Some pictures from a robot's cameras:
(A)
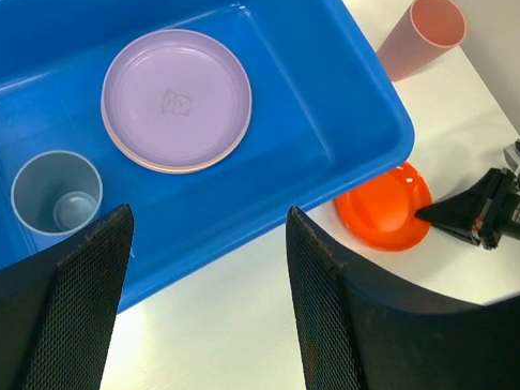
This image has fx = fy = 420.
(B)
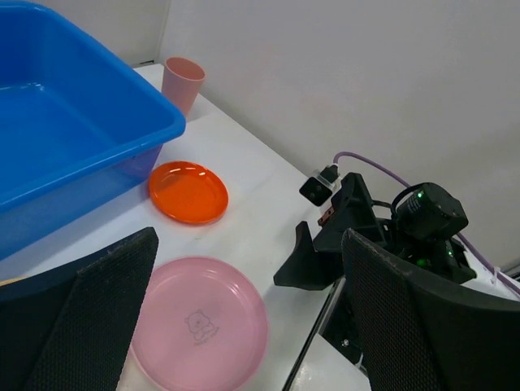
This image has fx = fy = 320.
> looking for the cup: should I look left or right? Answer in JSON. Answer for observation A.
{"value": "left"}
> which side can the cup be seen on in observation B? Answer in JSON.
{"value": "left"}
